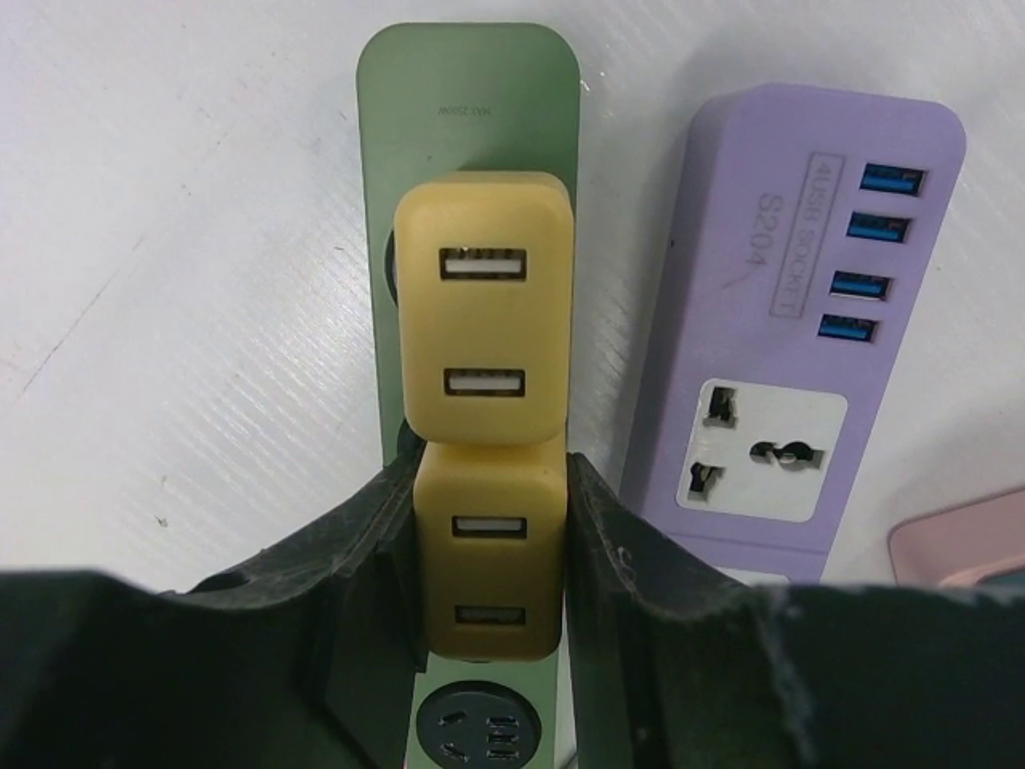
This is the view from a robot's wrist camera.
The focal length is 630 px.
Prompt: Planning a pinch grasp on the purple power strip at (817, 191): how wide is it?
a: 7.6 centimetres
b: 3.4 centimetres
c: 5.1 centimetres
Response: c

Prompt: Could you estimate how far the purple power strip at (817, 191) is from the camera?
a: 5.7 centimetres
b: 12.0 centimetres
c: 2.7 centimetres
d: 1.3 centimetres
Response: b

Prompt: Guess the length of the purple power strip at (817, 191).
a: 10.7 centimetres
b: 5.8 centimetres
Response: a

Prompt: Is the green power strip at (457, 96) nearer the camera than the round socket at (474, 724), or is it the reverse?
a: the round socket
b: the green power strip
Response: b

